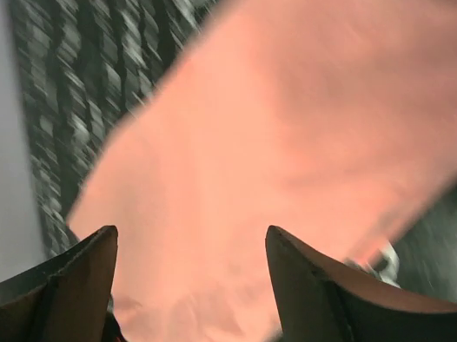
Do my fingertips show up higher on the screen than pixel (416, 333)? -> Yes.
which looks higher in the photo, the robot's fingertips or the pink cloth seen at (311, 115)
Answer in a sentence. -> The pink cloth seen at (311, 115) is higher in the photo.
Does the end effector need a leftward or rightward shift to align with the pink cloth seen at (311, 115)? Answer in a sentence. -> The lateral correction needed for the pink cloth seen at (311, 115) is to the right.
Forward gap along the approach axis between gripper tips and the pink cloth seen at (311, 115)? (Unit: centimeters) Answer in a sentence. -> The axial distance from the jaws to the pink cloth seen at (311, 115) is 16 centimeters.
